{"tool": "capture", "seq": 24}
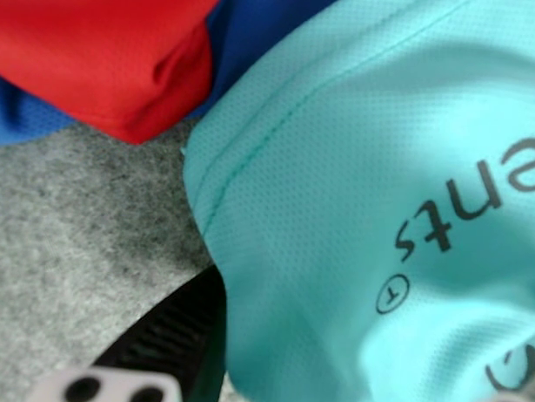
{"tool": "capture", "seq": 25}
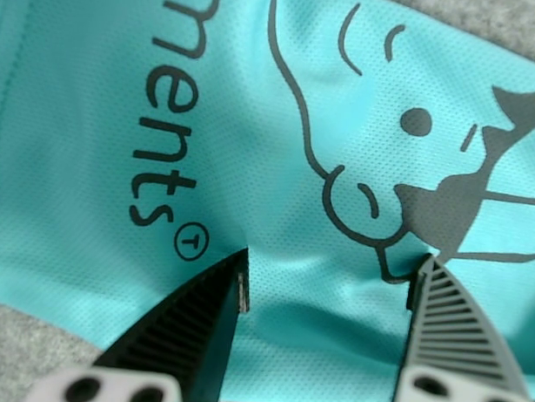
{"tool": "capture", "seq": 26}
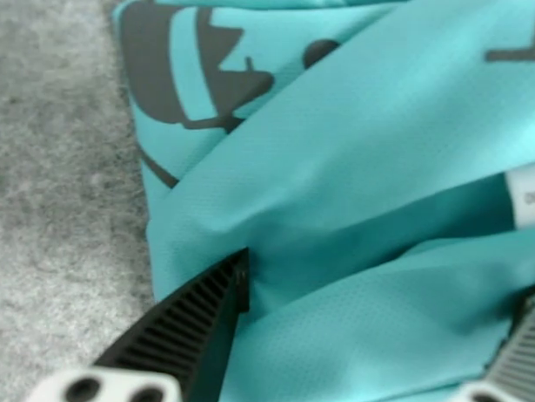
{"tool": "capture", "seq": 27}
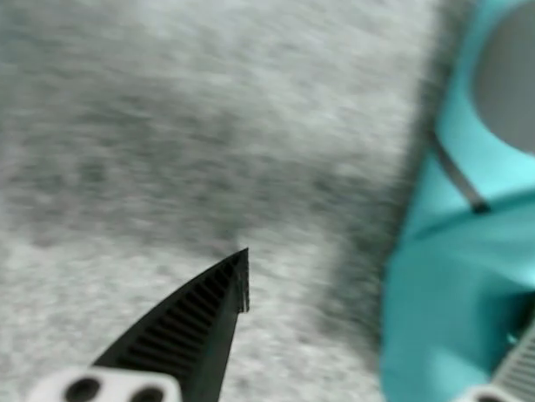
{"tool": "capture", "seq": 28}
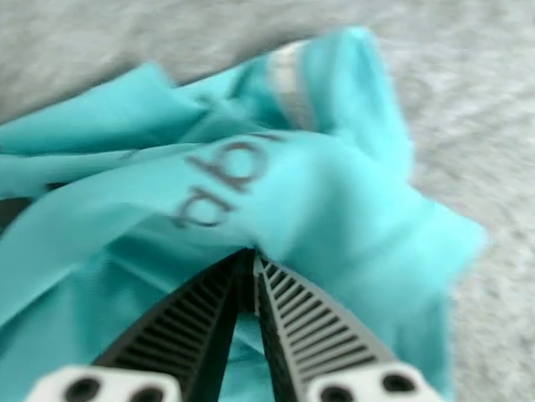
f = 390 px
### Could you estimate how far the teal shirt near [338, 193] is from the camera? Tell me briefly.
The depth is 0.106 meters.

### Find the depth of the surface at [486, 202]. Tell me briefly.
About 0.153 meters from the camera.

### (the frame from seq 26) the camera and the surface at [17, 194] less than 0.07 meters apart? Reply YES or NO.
NO

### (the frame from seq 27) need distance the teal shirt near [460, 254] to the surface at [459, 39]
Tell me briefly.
Straight line: 0.058 meters.

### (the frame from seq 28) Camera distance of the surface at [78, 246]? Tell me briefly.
Around 0.114 meters.

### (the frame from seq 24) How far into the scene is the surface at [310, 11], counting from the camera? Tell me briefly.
Approximately 0.107 meters.

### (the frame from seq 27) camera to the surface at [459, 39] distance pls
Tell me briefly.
Looks like 0.107 meters.

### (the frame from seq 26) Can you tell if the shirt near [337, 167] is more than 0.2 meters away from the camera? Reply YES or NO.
NO

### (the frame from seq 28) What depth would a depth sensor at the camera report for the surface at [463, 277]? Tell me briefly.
About 0.158 meters from the camera.

